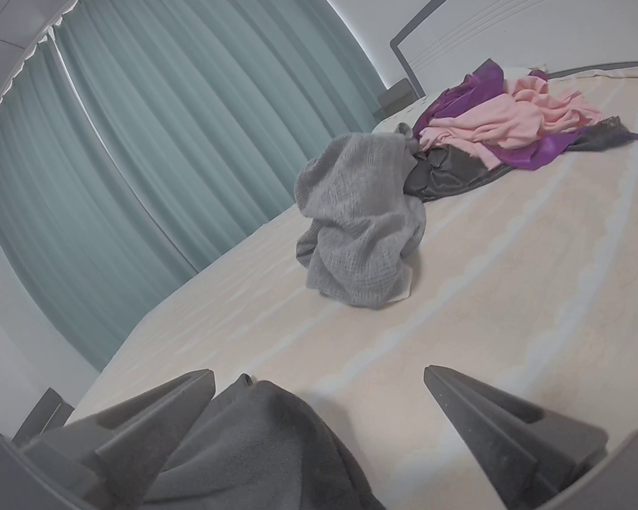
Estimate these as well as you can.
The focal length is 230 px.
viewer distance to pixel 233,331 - 29.6 cm
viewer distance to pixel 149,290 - 141.8 cm
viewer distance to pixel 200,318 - 44.3 cm
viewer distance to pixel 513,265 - 13.3 cm
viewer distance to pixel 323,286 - 21.2 cm
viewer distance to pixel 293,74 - 116.9 cm
